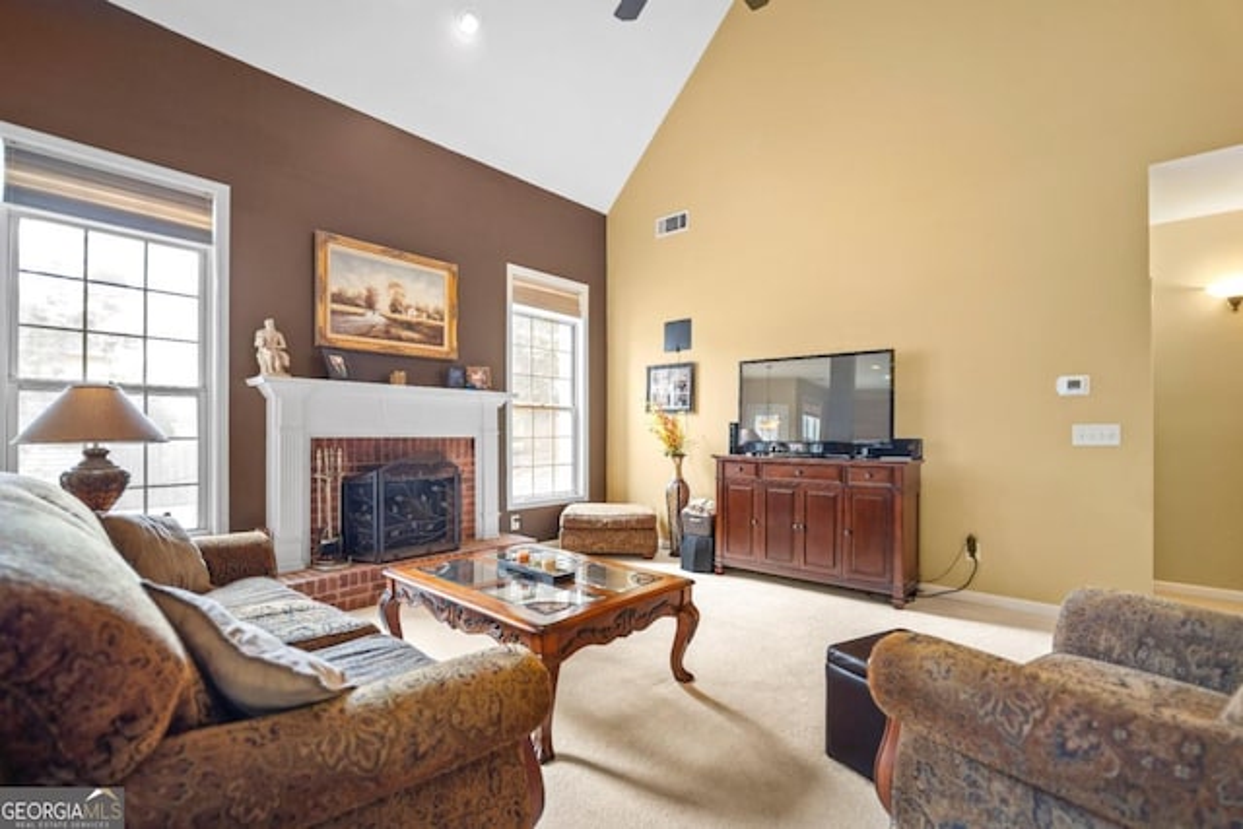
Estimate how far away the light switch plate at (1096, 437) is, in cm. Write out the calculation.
Endpoints: (1070, 435), (1121, 435)
True size: about 31.4 cm
Size in the image = 1121 - 1070 = 51 px
Focal length: about 560 px
Distance = focal length * true size / size in the image = 560 * 31.4 / 51 = 344.8 cm
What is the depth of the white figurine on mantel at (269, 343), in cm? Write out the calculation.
Endpoints: (266, 318), (275, 376)
True size: about 37.2 cm
Size in the image = sqrt((275 - 266)^2 + (376 - 318)^2) = 59 px
Distance = focal length * true size / size in the image = 560 * 37.2 / 59 = 353.1 cm
